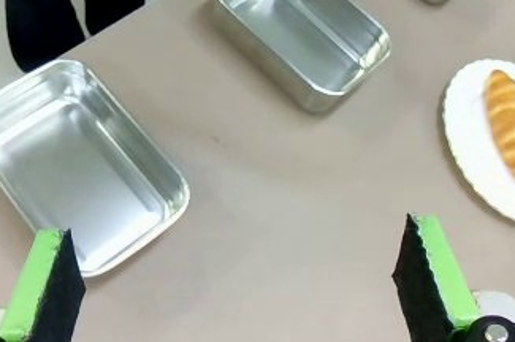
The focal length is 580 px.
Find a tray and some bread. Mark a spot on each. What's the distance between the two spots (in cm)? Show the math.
Tray: at (59, 144), depth ~ 52.5 cm
Bread: at (514, 116), depth ~ 60.3 cm
Gap across the image ~ 50.4 cm
Depth gap = 60.3 - 52.5 = 7.8 cm
Distance = sqrt(gap across the image**2 + depth gap**2) = sqrt(50.4**2 + 7.8**2) = 51.0 cm
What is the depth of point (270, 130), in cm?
57.6
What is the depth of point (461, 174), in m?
0.586
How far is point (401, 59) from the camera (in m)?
0.658
